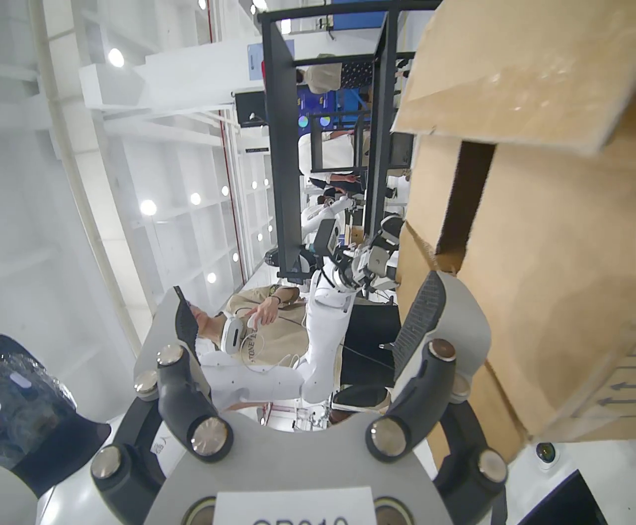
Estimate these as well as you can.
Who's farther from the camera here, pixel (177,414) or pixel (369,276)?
pixel (369,276)

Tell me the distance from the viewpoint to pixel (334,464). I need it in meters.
about 0.052 meters

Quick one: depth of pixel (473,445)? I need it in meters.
about 0.067 meters

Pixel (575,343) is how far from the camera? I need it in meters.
about 0.082 meters

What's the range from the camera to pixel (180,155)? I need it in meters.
about 4.327 meters

